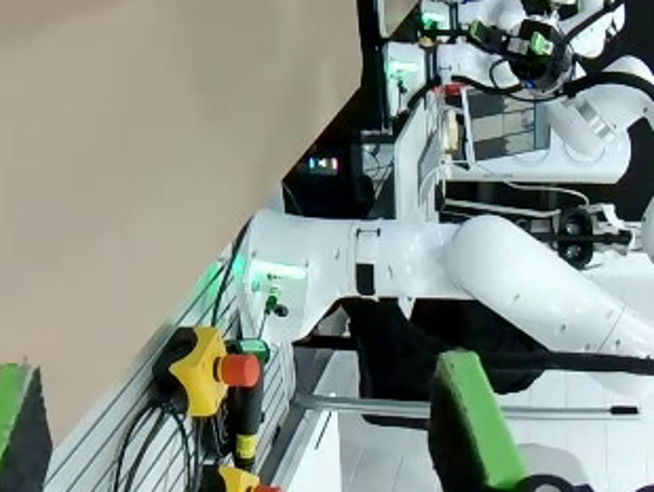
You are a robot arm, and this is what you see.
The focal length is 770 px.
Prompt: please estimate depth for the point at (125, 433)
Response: It's about 77 cm away.

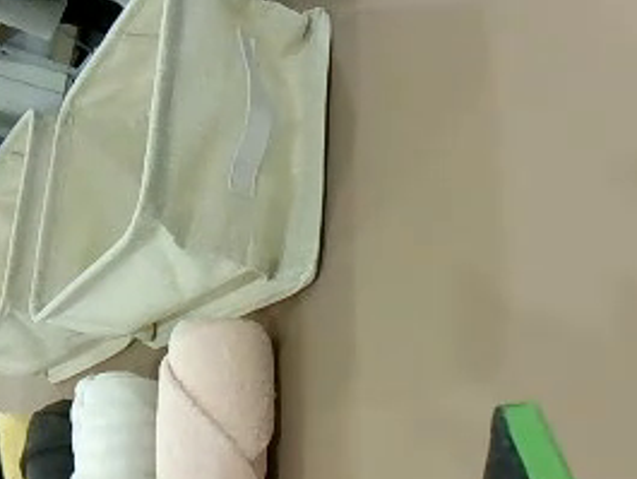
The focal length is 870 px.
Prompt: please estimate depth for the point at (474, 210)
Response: It's about 46 cm away.

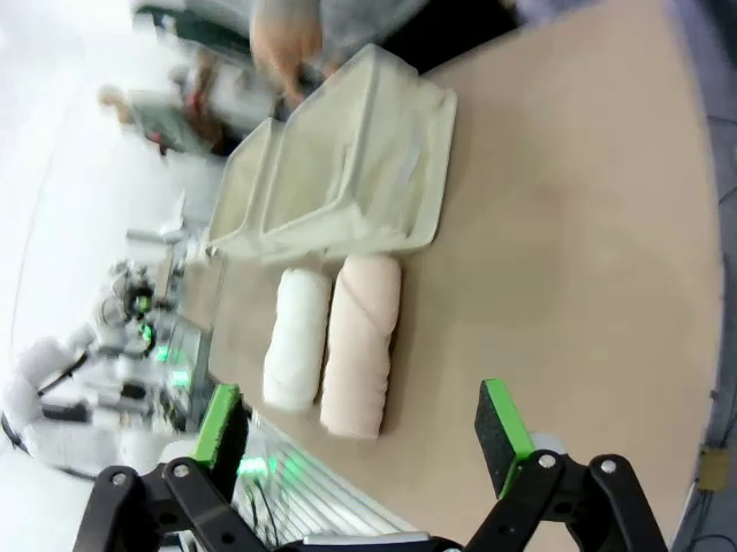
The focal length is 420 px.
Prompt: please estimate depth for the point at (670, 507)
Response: It's about 21 cm away.

